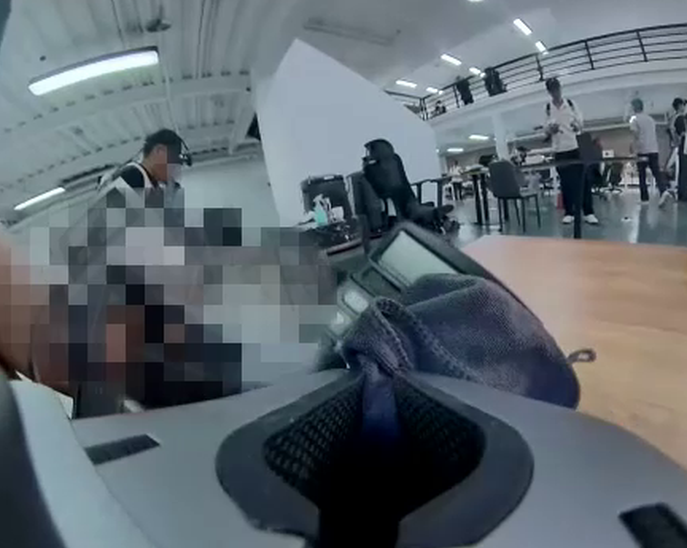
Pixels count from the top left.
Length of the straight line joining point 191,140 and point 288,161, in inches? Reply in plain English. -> In the real scene, point 191,140 and point 288,161 are separated by 109.5 in, point to point.
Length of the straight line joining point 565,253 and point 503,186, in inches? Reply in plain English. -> In the real scene, point 565,253 and point 503,186 are separated by 83.4 in, point to point.
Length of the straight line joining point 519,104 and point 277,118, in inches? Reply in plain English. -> In the real scene, point 519,104 and point 277,118 are separated by 216.0 in, point to point.
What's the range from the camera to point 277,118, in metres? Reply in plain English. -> In camera coordinates, point 277,118 has a depth of 2.612 m.
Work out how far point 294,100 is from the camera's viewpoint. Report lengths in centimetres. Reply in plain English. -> The distance from the camera to point 294,100 is 270.4 cm.
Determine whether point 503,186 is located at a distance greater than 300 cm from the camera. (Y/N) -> N
